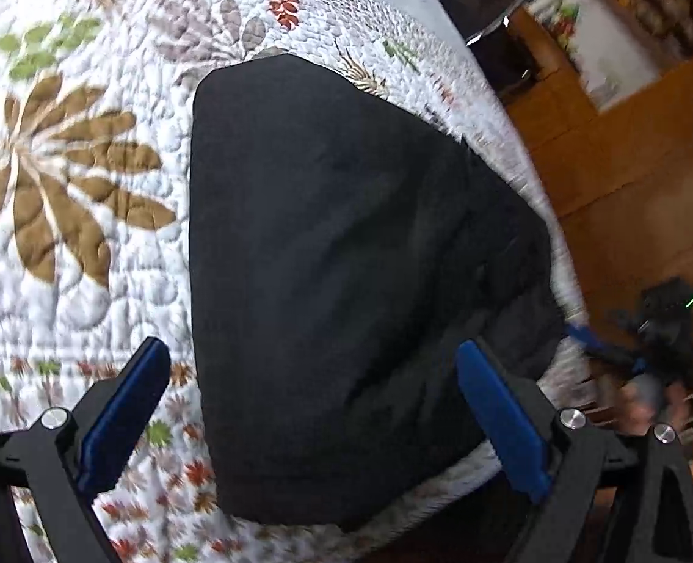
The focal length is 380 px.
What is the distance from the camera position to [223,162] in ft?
0.59

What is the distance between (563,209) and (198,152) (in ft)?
5.81

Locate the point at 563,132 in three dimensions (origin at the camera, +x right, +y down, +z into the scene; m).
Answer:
(1.053, -0.667, 1.461)

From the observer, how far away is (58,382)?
0.13 metres

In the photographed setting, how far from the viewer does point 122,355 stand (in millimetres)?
154

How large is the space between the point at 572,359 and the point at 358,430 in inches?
25.75

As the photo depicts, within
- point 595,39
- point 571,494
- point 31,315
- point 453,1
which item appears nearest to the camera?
point 571,494

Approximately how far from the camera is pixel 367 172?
0.19 metres

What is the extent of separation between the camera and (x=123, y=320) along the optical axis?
15.9 cm

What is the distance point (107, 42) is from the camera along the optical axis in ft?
0.65

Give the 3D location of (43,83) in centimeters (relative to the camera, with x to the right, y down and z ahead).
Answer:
(-18.9, -11.9, 15.1)

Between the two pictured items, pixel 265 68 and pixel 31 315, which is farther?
pixel 265 68

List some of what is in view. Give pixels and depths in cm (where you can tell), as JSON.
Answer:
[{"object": "floral quilt", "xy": [36, 206], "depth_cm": 13.6}, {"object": "black pants", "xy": [341, 268]}]

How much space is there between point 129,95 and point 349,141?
0.526 feet

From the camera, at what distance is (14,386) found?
111mm

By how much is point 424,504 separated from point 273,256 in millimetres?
250

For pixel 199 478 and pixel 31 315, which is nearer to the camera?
pixel 31 315

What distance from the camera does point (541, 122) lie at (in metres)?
1.53
